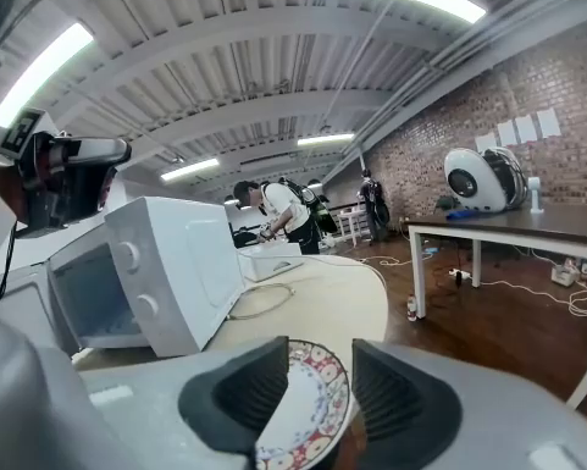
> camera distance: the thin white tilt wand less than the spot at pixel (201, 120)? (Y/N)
no thin white tilt wand in view
